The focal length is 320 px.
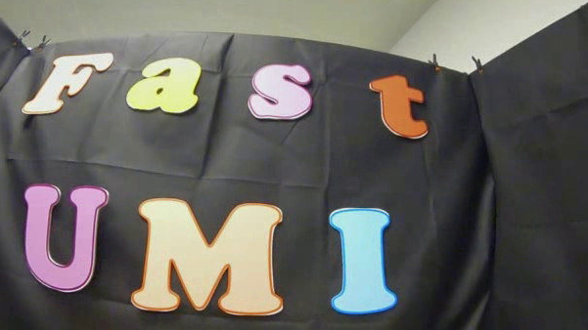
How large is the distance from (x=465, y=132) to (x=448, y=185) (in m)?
0.285

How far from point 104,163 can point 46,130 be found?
294mm

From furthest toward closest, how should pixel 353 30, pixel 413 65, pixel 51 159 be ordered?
pixel 353 30, pixel 413 65, pixel 51 159

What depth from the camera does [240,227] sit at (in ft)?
2.434

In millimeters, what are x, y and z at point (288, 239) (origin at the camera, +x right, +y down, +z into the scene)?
(-15, 210, 756)

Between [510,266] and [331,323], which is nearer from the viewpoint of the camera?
[331,323]

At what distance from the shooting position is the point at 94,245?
63.3 centimetres

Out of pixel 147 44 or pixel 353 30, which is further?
pixel 353 30

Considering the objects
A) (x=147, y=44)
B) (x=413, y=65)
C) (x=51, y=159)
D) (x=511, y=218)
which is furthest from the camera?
(x=413, y=65)

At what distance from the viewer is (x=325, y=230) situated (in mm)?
784

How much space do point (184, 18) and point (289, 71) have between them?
66.33 inches

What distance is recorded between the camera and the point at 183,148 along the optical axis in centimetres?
81.6

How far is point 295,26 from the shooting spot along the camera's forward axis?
2265 mm

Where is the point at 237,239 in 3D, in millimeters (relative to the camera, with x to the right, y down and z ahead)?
(-138, 203, 726)

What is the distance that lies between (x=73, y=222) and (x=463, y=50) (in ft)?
6.443

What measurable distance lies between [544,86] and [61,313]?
5.397ft

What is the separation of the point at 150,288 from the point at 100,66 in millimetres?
861

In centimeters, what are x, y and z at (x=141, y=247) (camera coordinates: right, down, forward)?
(-37.2, 21.6, 66.8)

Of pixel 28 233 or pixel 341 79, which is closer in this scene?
pixel 28 233

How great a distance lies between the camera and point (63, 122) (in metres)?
0.780

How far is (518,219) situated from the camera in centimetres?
80.9

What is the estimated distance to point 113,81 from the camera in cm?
88.4

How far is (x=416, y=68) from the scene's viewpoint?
44.46 inches
